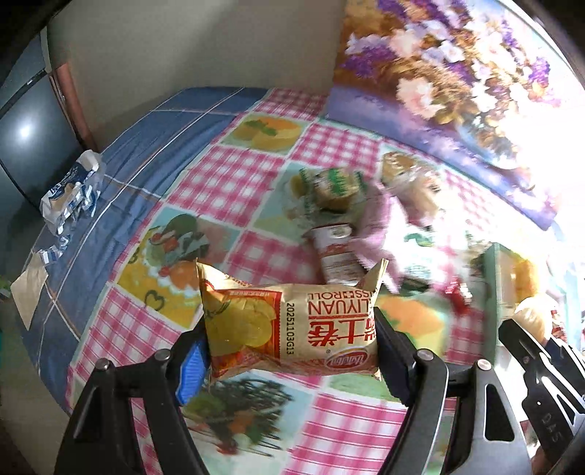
Operator: How much farther into the scene does point (x=437, y=102) lie than point (x=311, y=360) (millimetres)?
Robot: around 171 mm
Operator: Tell me the distance between the camera and the brown-red packet @ (x=335, y=256). Use millimetres.
Robot: around 197 mm
Operator: Which object lies further away from the lens, point (x=169, y=425) or point (x=324, y=120)?
Robot: point (x=324, y=120)
Operator: Tell me if point (x=193, y=160) is nearer to the camera than 200 mm.
Robot: no
Operator: Is point (x=419, y=232) more in the foreground than point (x=232, y=73)?
Robot: yes
Operator: Length of the straight line joining point (x=311, y=360) and the brown-red packet @ (x=335, y=256) (millimetres)?
Robot: around 125 mm
